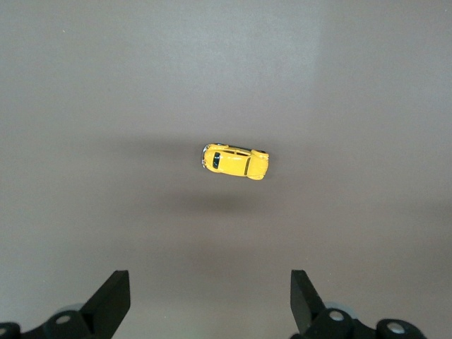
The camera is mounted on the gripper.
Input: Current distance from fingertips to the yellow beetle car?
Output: 11.0 in
